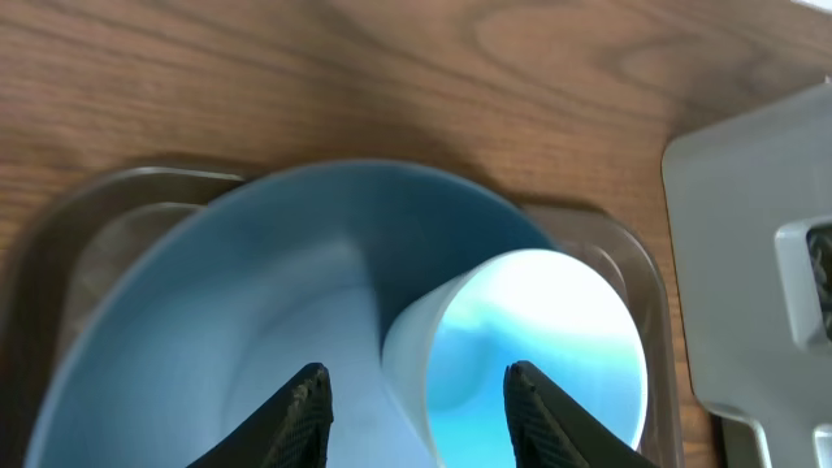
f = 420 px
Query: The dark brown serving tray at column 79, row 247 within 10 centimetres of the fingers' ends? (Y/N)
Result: N
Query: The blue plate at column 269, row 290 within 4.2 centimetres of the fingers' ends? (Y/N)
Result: N
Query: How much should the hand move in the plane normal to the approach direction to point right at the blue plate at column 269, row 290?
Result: left 6.2 centimetres, then down 2.7 centimetres
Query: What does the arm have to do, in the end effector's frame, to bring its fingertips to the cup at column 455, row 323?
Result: right 1.7 centimetres, then down 4.9 centimetres, then forward 8.5 centimetres
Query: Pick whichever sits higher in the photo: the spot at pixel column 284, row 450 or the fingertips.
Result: the fingertips
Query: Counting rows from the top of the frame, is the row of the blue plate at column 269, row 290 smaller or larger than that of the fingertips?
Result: smaller
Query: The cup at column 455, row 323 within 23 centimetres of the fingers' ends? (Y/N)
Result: Y
